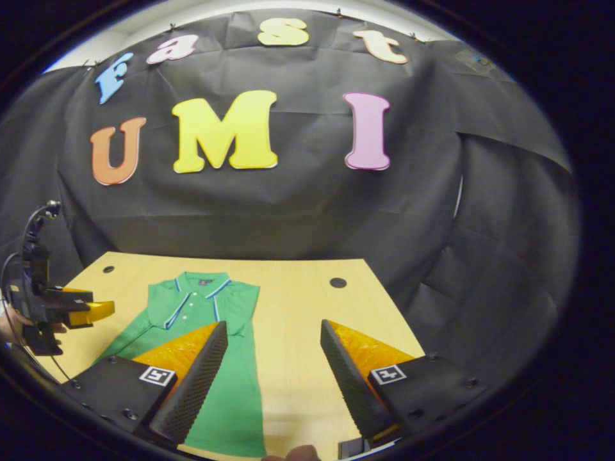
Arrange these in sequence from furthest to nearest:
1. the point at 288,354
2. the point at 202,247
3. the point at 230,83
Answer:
the point at 202,247
the point at 230,83
the point at 288,354

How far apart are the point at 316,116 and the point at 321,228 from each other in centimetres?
42.7

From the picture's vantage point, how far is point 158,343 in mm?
297

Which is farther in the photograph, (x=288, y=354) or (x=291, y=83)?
(x=291, y=83)

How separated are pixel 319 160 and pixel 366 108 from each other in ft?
0.899

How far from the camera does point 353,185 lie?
0.651 meters

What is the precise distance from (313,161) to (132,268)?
795 mm

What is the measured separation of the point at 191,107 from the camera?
1.612 feet

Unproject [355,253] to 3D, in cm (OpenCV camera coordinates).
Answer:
(18.3, 9.8, 76.1)

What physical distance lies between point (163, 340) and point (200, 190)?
1.728 ft

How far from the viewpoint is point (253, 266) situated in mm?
680

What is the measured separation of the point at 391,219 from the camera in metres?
0.711

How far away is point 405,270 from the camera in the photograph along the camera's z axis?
0.803 meters

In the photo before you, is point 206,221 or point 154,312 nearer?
point 154,312

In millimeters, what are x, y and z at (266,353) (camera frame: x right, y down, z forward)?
(-70, 283, 340)

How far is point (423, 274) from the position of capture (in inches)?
32.32

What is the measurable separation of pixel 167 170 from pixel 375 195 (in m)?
0.721

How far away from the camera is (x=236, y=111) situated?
527 millimetres

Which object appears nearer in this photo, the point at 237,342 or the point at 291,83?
the point at 237,342

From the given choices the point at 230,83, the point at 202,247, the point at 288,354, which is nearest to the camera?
the point at 288,354

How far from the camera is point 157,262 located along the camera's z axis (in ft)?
2.069

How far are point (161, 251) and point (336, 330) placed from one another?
0.806 m

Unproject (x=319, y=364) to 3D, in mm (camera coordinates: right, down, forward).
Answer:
(38, 293, 321)
